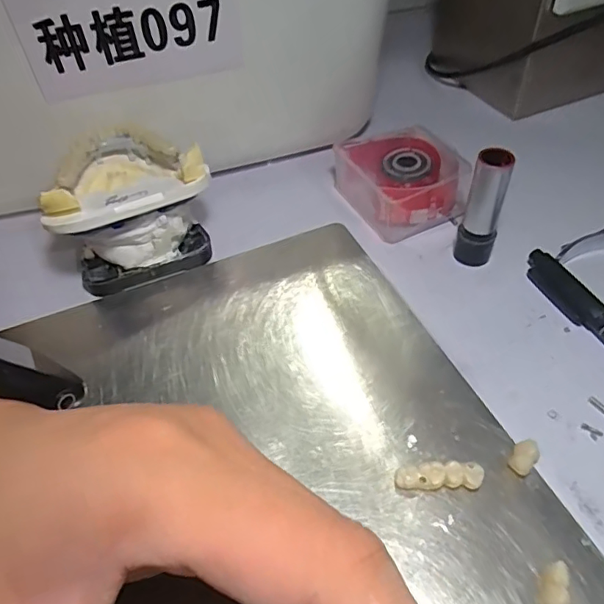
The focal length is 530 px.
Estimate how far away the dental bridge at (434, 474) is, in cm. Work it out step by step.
Edges: (394, 476), (484, 475)
True size ≈ 3.3 cm
Size in the image = √((484 - 394)² + (476 - 475)²) = 90 px
Depth = focal length · true size / size in the image = 530 · 3.3 / 90 = 19.4 cm
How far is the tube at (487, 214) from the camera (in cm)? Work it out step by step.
Edges: (498, 147), (468, 266)
True size ≈ 5.9 cm
Size in the image = √((498 - 468)² + (266 - 147)²) = 123 px
Depth = focal length · true size / size in the image = 530 · 5.9 / 123 = 25.4 cm
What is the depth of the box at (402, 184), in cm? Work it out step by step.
Edges: (335, 182), (471, 182)
True size ≈ 7.7 cm
Size in the image = 471 - 335 = 136 px
Depth = focal length · true size / size in the image = 530 · 7.7 / 136 = 30.0 cm
